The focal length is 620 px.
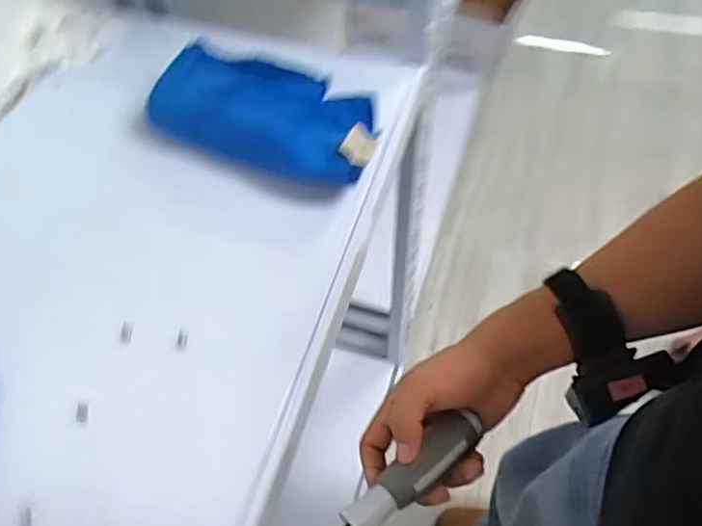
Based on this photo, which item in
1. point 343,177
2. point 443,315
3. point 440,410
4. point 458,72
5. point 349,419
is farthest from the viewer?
point 458,72

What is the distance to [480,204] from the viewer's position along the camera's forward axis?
1746mm

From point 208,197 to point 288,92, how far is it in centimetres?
11.9

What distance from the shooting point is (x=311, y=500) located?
1188 mm

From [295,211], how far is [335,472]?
81.9cm

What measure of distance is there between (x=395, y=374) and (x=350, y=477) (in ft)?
0.822

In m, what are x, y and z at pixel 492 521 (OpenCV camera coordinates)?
(0.237, 0.435, 1.041)

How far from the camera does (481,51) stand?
171.9 centimetres

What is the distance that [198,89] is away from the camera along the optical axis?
554mm

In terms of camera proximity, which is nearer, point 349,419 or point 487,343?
point 487,343

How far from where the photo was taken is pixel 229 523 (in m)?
0.472

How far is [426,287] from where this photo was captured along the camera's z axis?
5.000ft

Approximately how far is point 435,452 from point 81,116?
0.478 m

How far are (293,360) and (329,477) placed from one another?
0.769 meters

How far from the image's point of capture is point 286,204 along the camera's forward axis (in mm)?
545

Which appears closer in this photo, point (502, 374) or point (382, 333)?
point (502, 374)

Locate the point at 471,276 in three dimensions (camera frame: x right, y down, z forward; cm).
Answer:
(29.9, 3.5, 154.4)

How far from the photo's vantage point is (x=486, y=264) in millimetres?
1547

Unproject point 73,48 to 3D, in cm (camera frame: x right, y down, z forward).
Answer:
(-29.8, -23.1, 65.4)

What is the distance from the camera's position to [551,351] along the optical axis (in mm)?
435

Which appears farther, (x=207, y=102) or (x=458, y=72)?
(x=458, y=72)

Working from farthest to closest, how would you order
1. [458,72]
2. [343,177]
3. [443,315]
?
1. [458,72]
2. [443,315]
3. [343,177]

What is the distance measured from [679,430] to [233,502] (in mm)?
319
